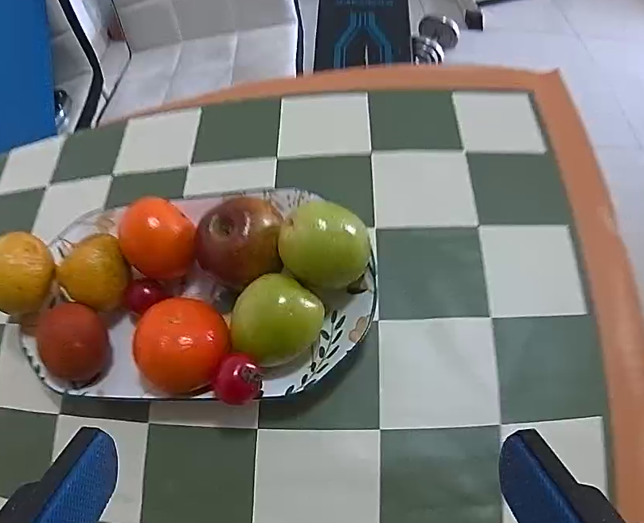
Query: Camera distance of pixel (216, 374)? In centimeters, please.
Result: Around 27.9 centimeters.
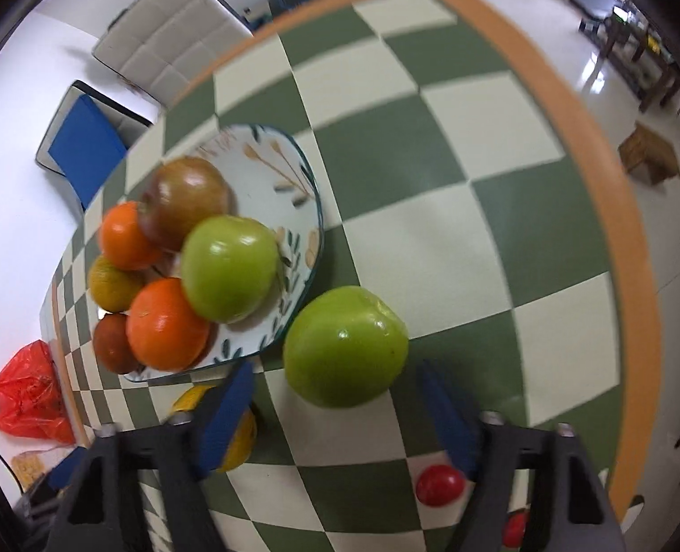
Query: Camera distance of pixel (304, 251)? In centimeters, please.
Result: Around 14.4 centimeters.
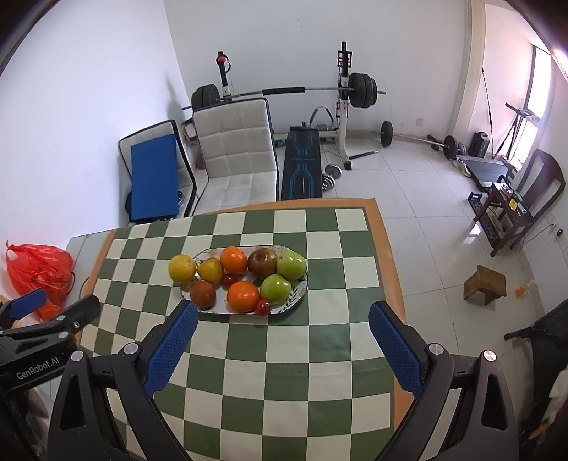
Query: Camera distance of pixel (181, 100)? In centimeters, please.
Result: Around 161.9 centimeters.
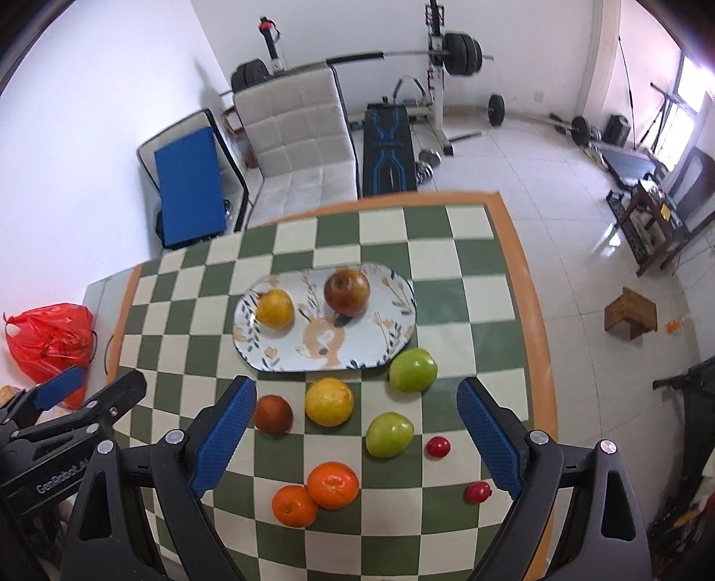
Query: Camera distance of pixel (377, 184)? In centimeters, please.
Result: Around 135.0 centimeters.
